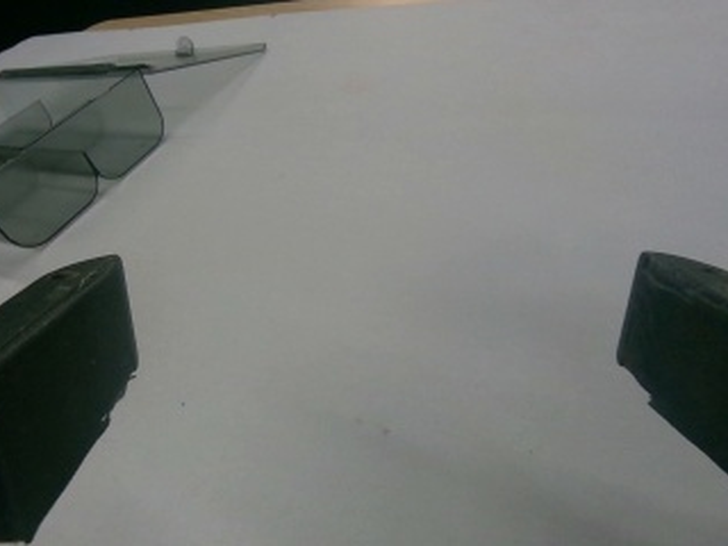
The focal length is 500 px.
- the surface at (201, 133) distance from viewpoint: 31 cm
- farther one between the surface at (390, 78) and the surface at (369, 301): the surface at (390, 78)
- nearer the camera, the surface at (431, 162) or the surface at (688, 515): the surface at (688, 515)
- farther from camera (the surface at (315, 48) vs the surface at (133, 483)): the surface at (315, 48)
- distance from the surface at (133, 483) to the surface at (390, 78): 26 cm
